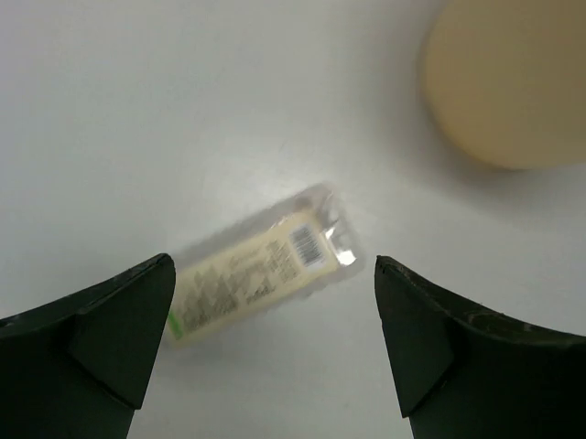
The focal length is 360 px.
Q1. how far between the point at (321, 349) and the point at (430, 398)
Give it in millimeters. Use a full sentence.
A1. The distance of the point at (321, 349) from the point at (430, 398) is about 272 millimeters.

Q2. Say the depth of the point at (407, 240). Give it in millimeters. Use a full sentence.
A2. The camera is separated from the point at (407, 240) by 368 millimeters.

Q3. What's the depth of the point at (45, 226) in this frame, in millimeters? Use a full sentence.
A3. The distance from the camera to the point at (45, 226) comes out to 320 millimeters.

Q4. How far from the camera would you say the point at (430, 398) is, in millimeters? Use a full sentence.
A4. Judging by eye, the point at (430, 398) is 91 millimeters from the camera.

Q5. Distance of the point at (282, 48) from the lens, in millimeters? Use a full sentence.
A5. The point at (282, 48) lies at roughly 356 millimeters from the camera.

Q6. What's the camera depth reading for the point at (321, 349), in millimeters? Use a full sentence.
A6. In camera coordinates, the point at (321, 349) has a depth of 351 millimeters.

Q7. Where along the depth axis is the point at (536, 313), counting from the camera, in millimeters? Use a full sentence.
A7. From the lens, the point at (536, 313) is about 386 millimeters away.

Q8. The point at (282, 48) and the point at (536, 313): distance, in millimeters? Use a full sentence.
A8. Measured point to point, the point at (282, 48) and the point at (536, 313) are 388 millimeters apart.

